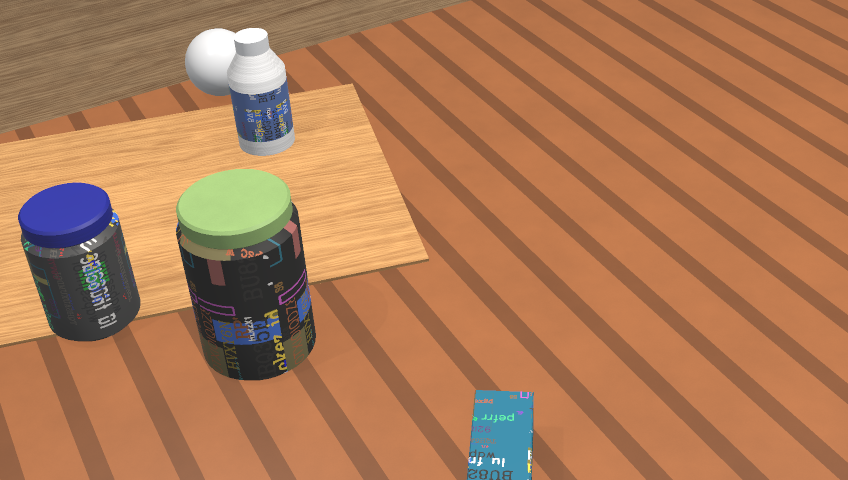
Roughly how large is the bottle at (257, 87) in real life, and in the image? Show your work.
Physical size ≈ 11.7 cm
Edge pixels: (248, 28), (269, 154)
Size in the image = √((269 - 248)² + (154 - 28)²) = 128 px
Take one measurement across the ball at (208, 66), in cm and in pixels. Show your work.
Physical size ≈ 6.1 cm
Edge pixels: (205, 92), (213, 29)
Size in the image = √((213 - 205)² + (92 - 29)²) = 64 px
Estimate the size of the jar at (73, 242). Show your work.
Physical size ≈ 11.8 cm
Edge pixels: (55, 186), (105, 337)
Size in the image = √((105 - 55)² + (337 - 186)²) = 159 px
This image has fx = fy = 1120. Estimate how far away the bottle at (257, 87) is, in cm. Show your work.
Depth = focal length × physical size / size in the image = 1120 × 11.7 / 128 = 102.4 cm
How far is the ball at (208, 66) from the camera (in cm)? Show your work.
Depth = focal length × physical size / size in the image = 1120 × 6.1 / 64 = 106.8 cm
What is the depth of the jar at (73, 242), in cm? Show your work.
Depth = focal length × physical size / size in the image = 1120 × 11.8 / 159 = 83.1 cm
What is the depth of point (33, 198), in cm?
81.5
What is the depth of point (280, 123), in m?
1.028
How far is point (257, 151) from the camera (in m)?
1.038
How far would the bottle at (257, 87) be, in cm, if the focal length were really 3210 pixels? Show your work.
Depth = focal length × physical size / size in the image = 3210 × 11.7 / 128 = 293.4 cm
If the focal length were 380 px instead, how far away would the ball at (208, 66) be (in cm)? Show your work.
Depth = focal length × physical size / size in the image = 380 × 6.1 / 64 = 36.2 cm
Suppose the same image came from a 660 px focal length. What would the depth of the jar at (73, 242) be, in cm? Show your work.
Depth = focal length × physical size / size in the image = 660 × 11.8 / 159 = 49.0 cm
